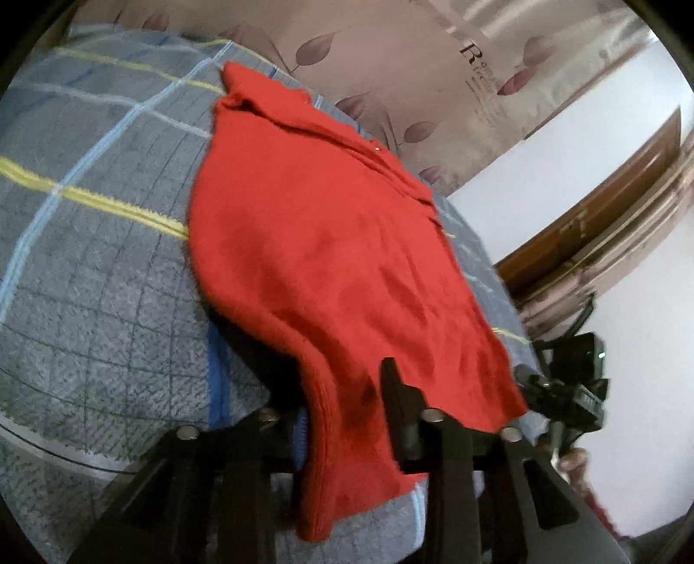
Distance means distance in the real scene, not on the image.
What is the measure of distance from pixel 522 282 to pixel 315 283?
1.352 metres

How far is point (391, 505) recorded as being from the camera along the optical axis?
10.3 centimetres

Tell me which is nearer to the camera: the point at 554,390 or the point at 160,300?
the point at 160,300

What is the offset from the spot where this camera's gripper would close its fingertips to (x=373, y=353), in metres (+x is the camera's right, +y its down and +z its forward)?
(0.015, 0.001, 0.024)

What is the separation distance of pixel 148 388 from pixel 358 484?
9.7 cm

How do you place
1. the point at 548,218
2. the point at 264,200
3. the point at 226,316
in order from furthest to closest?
the point at 548,218, the point at 264,200, the point at 226,316

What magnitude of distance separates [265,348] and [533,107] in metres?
0.760

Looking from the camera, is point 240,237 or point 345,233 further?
point 345,233

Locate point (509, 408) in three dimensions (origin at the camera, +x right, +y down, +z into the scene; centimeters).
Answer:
(18.0, 12.8, 23.7)

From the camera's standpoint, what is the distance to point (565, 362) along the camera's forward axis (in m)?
0.244

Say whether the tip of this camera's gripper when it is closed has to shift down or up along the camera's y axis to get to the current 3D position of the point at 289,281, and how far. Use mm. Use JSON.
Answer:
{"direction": "up", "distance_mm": 40}

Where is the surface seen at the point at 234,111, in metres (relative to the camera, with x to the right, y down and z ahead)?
(-0.108, -0.173, 0.194)

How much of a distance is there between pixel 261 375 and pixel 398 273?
0.151 m

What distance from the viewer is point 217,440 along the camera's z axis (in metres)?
0.066

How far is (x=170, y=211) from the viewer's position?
0.365 feet

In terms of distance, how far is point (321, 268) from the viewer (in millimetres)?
163

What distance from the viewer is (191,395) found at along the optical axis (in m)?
0.080

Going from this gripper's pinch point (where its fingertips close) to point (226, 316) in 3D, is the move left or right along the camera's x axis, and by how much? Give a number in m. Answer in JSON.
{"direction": "left", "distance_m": 0.051}

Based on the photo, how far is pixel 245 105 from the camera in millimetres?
210

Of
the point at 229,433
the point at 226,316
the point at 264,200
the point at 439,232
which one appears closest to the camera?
the point at 229,433

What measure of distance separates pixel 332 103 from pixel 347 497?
0.584m

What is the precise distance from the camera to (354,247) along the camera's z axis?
7.95 inches

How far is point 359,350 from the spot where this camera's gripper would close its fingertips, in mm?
19

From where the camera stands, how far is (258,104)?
0.692 ft

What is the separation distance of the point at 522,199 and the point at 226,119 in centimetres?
87.5

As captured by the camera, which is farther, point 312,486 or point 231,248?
point 231,248

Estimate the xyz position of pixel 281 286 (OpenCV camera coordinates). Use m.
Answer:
(-0.033, -0.003, 0.130)
